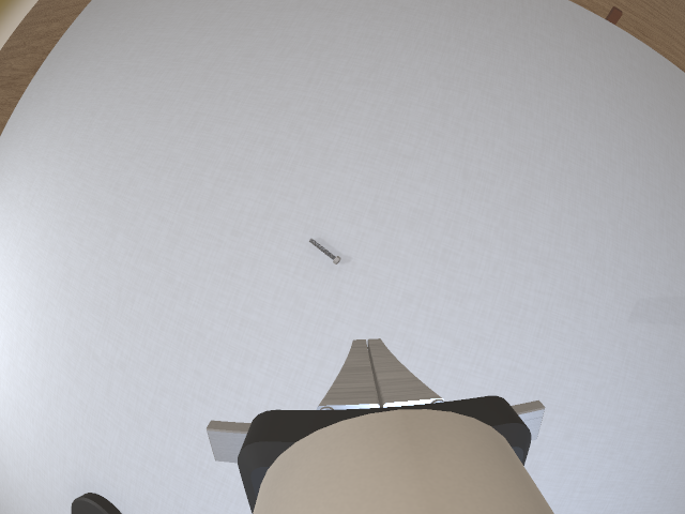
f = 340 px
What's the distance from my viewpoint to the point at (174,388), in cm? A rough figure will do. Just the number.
28

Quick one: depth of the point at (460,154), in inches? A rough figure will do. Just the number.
12

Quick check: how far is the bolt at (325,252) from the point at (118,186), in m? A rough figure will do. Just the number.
0.25

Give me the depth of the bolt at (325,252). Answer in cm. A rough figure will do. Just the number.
29

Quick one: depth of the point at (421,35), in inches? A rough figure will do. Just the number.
13

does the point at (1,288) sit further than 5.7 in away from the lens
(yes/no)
yes

